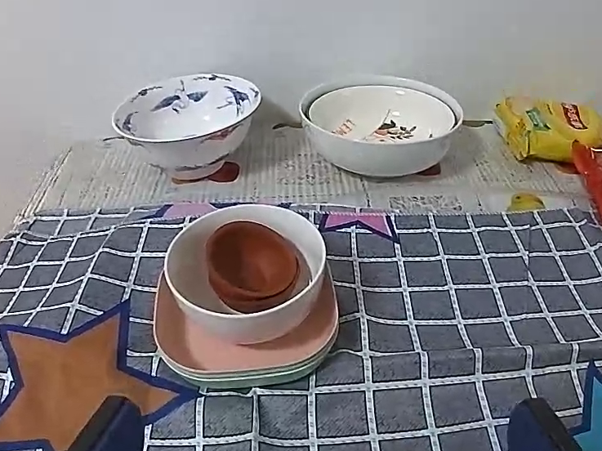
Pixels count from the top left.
If one sentence says the pink plate at pixel 186,346 is not left of centre and another says the pink plate at pixel 186,346 is not right of centre, which sentence is wrong, the second or the first? Answer in JSON.
Answer:
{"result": "the first"}
Suppose two copies of the white bowl at pixel 186,256 slid sideways at the same speed in opposite directions. Which way, right or left, is the one that exits the photo first going? Answer in JSON.
Answer:
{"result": "left"}
